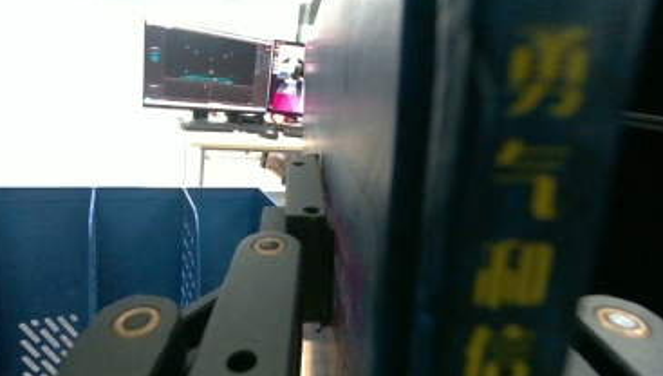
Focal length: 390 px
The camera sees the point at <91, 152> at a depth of 2.23 metres.
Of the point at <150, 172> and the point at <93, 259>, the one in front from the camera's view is the point at <93, 259>.
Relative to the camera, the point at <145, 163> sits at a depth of 2.39 metres.
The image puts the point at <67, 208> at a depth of 0.35 metres.
